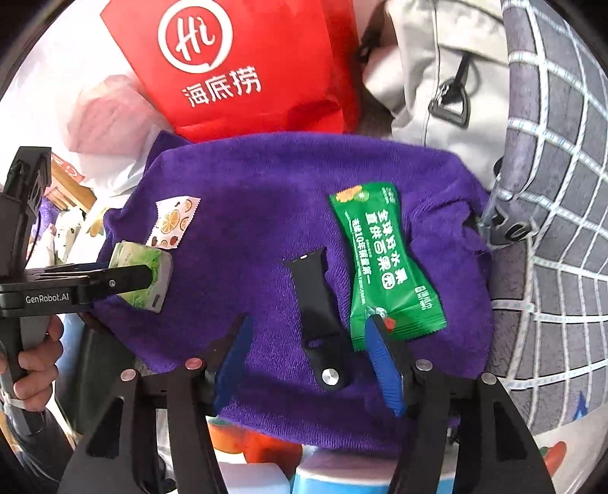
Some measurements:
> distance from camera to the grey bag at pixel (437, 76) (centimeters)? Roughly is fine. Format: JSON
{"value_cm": 12}
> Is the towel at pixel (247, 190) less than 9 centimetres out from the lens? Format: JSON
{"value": false}
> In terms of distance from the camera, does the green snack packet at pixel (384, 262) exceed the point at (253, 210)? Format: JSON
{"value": false}
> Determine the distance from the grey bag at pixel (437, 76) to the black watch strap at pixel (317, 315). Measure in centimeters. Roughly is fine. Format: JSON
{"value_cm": 20}
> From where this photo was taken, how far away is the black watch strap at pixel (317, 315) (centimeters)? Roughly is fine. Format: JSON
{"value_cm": 14}
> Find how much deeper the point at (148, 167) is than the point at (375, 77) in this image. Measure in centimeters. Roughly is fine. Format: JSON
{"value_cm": 9}
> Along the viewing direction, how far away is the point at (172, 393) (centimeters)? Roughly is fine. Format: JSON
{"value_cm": 6}
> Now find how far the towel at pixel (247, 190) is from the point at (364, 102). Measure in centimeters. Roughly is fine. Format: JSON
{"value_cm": 16}
